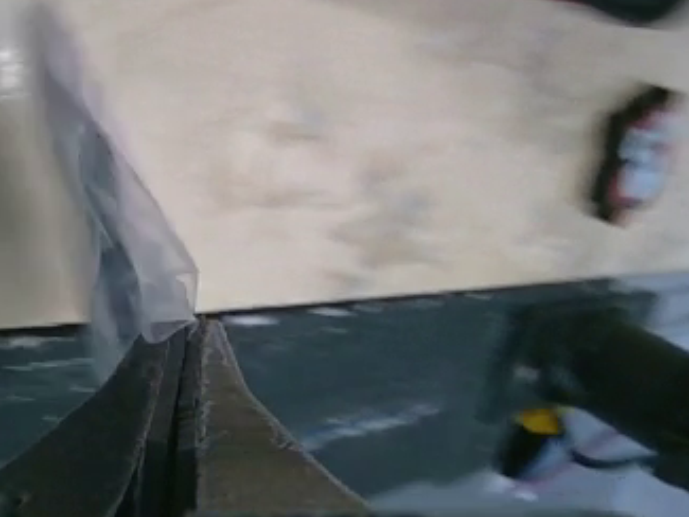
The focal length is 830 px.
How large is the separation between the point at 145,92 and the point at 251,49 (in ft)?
0.125

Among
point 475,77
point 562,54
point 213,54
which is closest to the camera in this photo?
point 213,54

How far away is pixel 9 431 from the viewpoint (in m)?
0.236

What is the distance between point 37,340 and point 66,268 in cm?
2.3

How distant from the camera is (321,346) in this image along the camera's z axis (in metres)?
0.337

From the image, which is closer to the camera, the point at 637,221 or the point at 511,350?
the point at 511,350

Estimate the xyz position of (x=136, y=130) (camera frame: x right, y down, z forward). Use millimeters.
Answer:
(-58, -36, 225)

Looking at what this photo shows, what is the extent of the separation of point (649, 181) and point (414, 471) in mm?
202

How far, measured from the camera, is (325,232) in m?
0.311

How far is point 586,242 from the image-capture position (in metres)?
0.496

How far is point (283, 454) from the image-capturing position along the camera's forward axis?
0.287 feet

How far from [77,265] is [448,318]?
8.53 inches

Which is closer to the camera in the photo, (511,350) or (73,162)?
(73,162)

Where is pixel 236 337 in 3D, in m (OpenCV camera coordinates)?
(-0.039, 0.028, 0.296)

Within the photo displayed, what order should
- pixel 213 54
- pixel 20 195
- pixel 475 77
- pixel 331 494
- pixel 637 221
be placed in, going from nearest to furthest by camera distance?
pixel 331 494, pixel 20 195, pixel 213 54, pixel 475 77, pixel 637 221

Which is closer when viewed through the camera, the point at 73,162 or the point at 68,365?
the point at 73,162

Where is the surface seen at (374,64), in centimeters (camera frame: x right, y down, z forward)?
(1.0, -6.7, 28.6)

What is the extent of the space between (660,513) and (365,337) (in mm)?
565

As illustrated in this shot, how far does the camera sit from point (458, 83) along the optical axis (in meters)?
0.330

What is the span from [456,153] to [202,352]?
24.6cm

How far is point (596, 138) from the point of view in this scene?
0.443 meters

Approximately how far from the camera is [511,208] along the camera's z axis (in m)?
0.411

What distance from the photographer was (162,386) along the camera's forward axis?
0.348 ft
